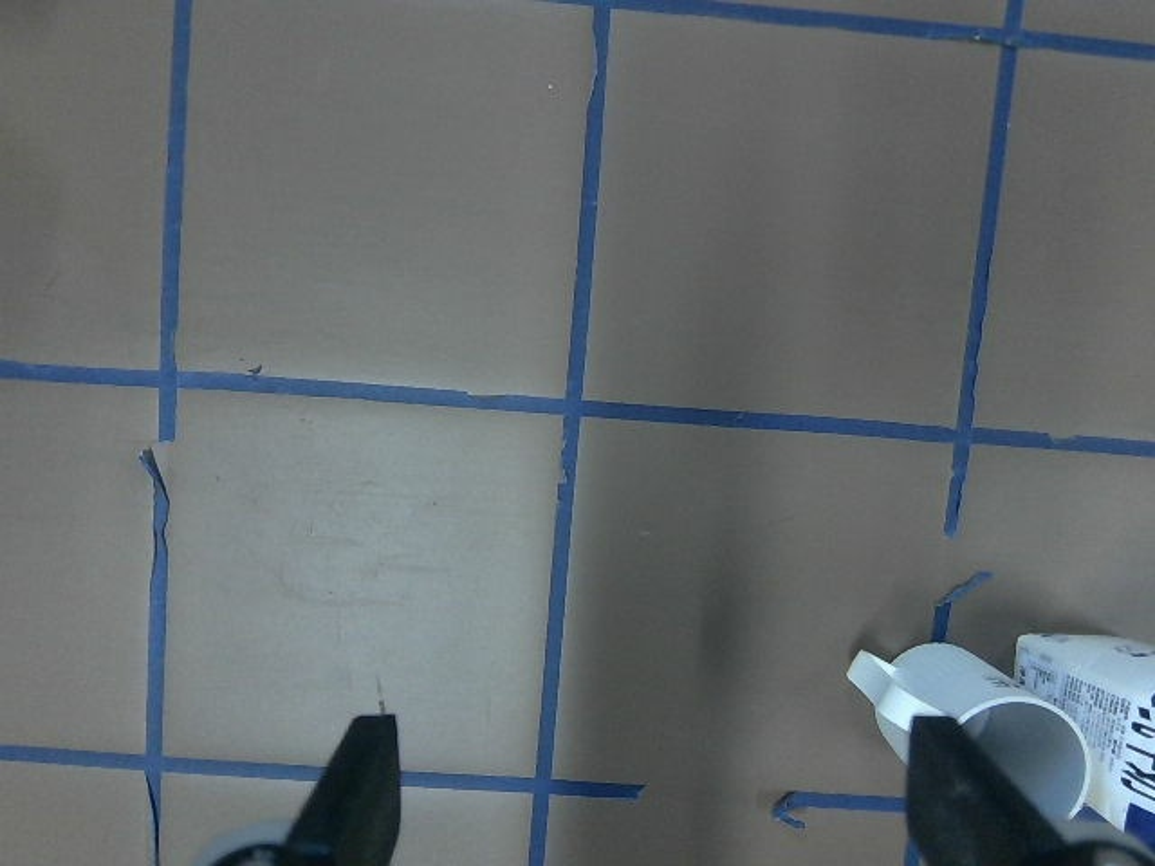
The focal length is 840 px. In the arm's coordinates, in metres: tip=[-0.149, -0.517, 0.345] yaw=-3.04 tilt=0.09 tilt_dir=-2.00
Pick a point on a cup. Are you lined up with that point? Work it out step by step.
Cup: pixel (1024, 735)
Going straight down, the gripper lands at: (583, 508)
Offset right in the picture ~ 0.248 m
Offset up in the picture ~ -0.131 m
Picture right, in the arm's axes = (cos(yaw), sin(yaw)) = (cos(-3.04), sin(-3.04)) = (-0.995, -0.101)
Picture up, in the arm's axes = (-sin(yaw), cos(yaw)) = (0.101, -0.995)
Move = offset right * picture right + offset up * picture up = 0.248 * (-0.995, -0.101) + (-0.131) * (0.101, -0.995) = (-0.260, 0.105) m
Target = tip + move = (-0.149, -0.517) + (-0.260, 0.105) = (-0.409, -0.412) m
Length of the move = sqrt((-0.260)**2 + 0.105**2) = 0.280 m
Lined up (within 0.02 m)? 0.280 >= 0.02, so no
